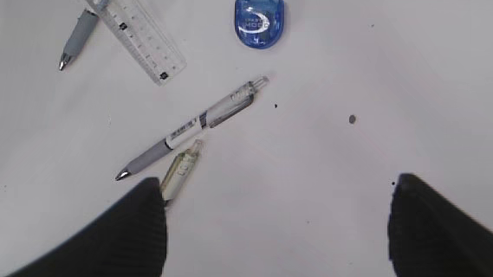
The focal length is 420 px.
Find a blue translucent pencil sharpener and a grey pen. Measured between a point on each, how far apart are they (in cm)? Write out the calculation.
Blue translucent pencil sharpener: pixel (258, 13), depth ≈ 31.4 cm
Grey pen: pixel (241, 98), depth ≈ 33.1 cm
Gap in the image plane ≈ 6.4 cm
Depth gap = 33.1 − 31.4 = 1.7 cm
Straight-line distance = √(gap in the image plane² + depth gap²) = √(6.4² + 1.7²) = 6.6 cm
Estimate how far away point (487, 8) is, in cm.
30.9
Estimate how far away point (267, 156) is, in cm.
34.0
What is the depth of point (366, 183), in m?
0.331
